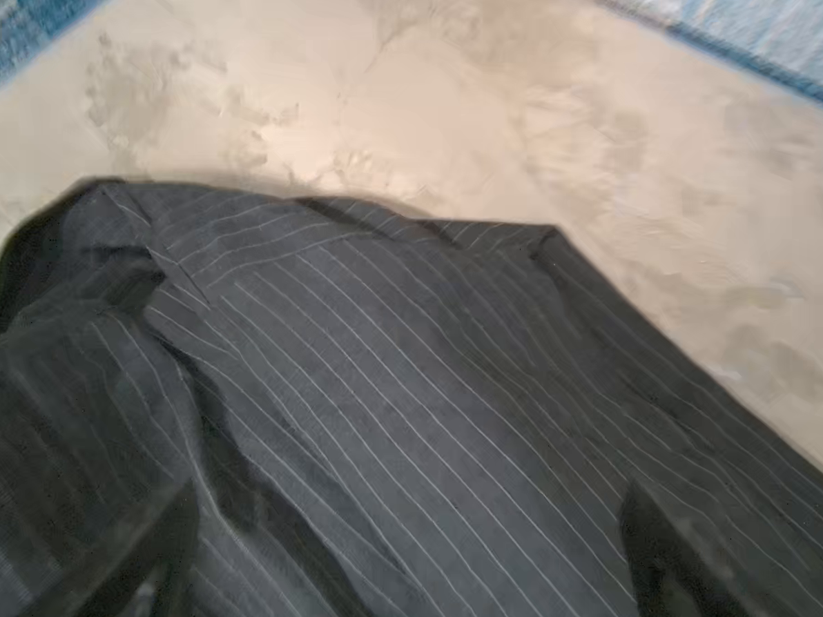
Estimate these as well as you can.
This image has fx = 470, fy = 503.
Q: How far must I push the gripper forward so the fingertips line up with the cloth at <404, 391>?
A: About 5.6 inches.
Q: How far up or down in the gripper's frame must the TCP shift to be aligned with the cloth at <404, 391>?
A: 4.0 inches down.
